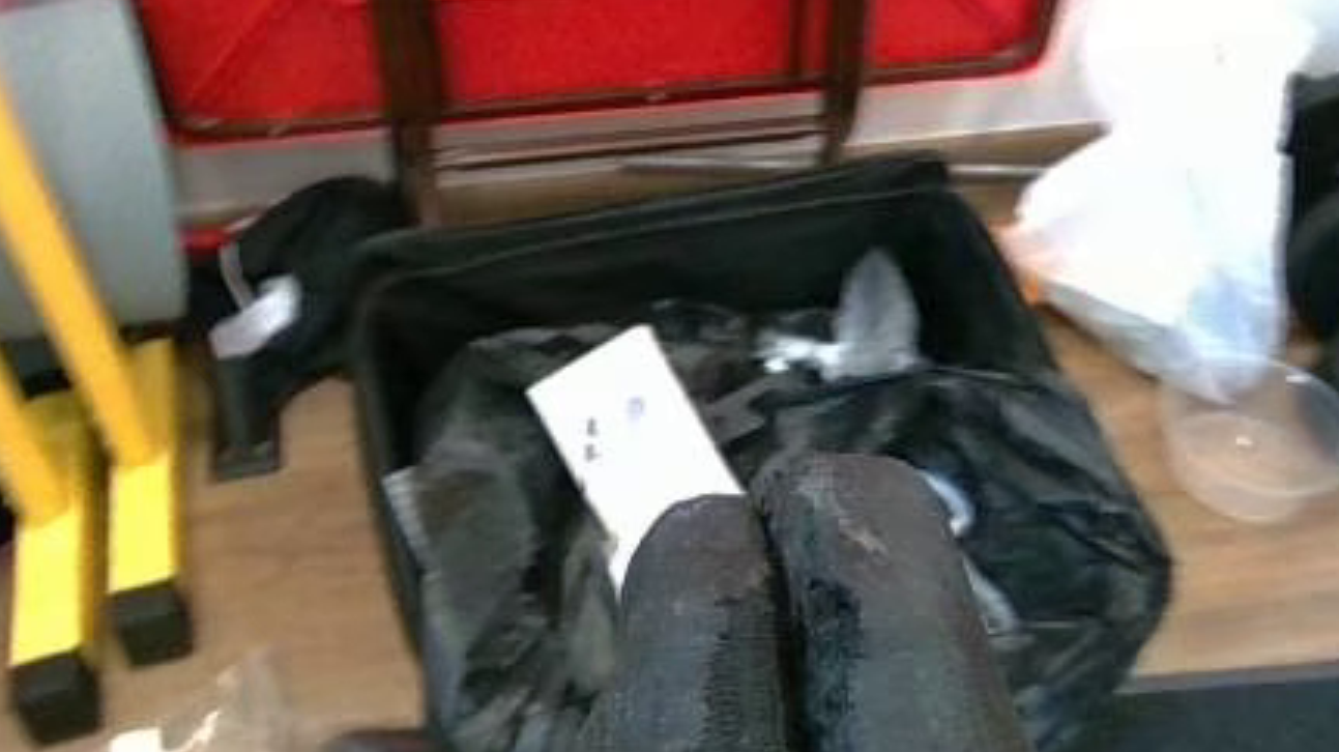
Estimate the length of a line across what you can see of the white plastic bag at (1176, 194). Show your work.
True size ≈ 21.6 cm
Edges: (1045, 174), (1281, 210)
Apparent size = sqrt((1281 - 1045)^2 + (210 - 174)^2) = 239 px
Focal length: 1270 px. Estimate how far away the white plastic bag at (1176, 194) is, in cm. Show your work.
Depth = focal length * true size / apparent size = 1270 * 21.6 / 239 = 114.8 cm
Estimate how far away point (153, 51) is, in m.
1.085
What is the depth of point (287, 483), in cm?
113.9
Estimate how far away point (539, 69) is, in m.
1.165
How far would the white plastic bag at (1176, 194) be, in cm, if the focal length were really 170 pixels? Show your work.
Depth = focal length * true size / apparent size = 170 * 21.6 / 239 = 15.4 cm
